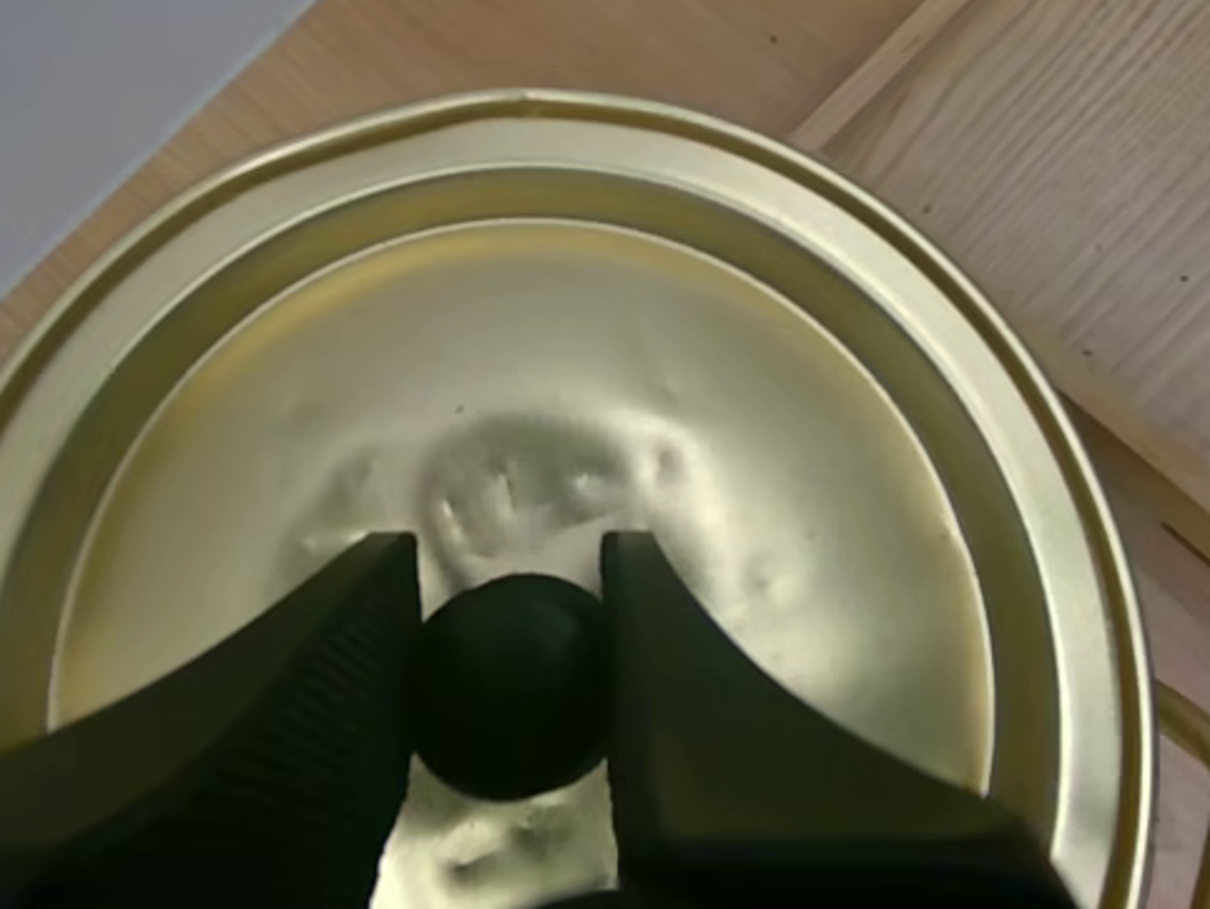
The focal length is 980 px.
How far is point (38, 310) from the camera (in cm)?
28.9
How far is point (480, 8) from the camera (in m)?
0.296
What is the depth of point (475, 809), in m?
0.130
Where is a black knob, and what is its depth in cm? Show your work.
Location: (510, 696)
Opposite edges: (508, 576), (508, 799)
Size in pixels = 799 - 576 = 223 px
True size ~ 2.6 cm
Distance = focal length * true size / size in pixels = 980 * 2.6 / 223 = 11.4 cm
